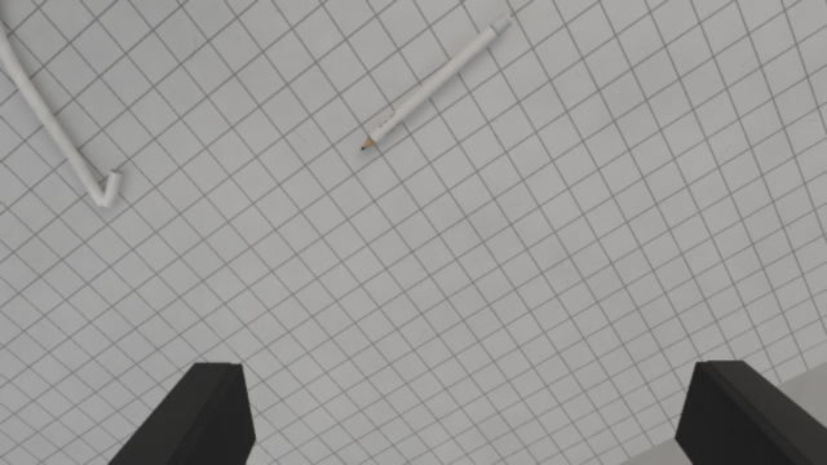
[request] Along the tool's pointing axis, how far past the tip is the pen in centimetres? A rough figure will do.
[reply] Close to 18 cm.
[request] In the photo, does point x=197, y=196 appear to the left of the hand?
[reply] Yes.
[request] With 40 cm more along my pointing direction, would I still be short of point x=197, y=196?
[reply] No.
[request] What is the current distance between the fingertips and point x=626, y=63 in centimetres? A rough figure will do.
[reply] 23 cm, roughly.
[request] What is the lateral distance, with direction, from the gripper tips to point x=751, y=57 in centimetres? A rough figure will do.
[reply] Close to 18 cm to the right.
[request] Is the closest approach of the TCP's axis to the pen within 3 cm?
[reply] No.
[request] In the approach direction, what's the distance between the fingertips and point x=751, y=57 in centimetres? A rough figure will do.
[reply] It's 19 cm.
